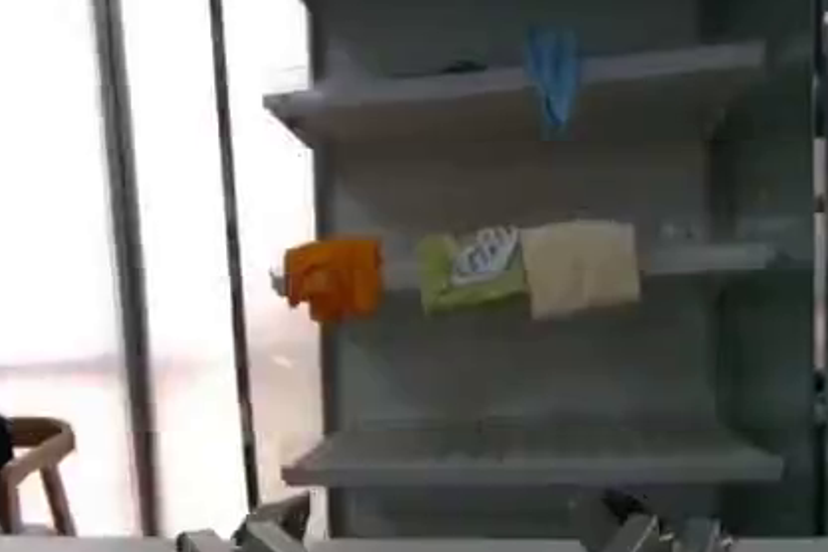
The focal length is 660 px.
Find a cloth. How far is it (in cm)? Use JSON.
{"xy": [576, 253], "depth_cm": 114.6}
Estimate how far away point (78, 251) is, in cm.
201.1
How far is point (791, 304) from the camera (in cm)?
108.5
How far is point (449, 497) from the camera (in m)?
1.575
